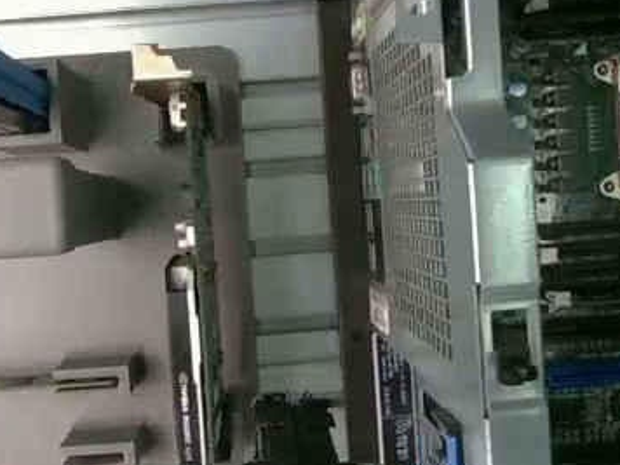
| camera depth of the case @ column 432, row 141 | 0.211 metres |
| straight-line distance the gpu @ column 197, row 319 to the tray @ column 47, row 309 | 0.110 metres |
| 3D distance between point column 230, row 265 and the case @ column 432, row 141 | 0.155 metres |
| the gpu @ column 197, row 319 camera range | 0.260 metres |
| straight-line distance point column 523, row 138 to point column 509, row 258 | 0.032 metres |
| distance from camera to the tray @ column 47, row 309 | 0.328 metres |
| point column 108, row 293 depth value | 0.332 metres |
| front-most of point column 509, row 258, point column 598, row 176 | point column 509, row 258 |
